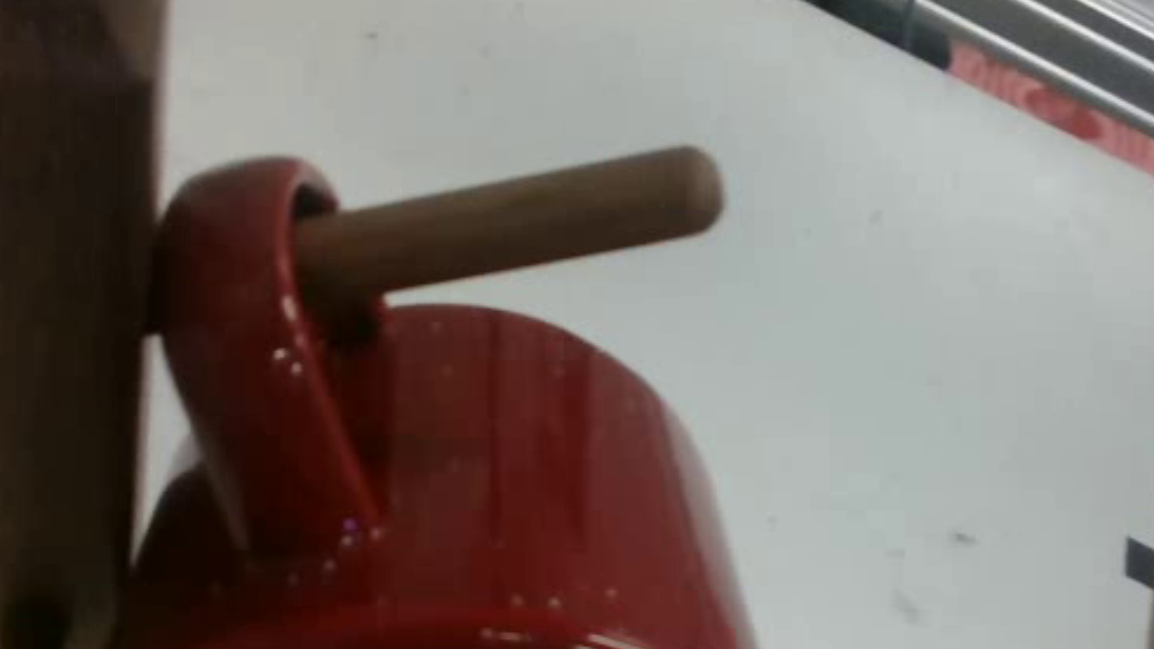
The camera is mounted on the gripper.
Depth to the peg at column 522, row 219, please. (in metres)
0.137 metres
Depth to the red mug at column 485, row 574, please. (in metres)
0.141 metres
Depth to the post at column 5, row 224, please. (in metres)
0.126 metres
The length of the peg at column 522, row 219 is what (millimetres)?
44 millimetres
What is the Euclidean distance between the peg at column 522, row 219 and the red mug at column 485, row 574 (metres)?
0.035 metres
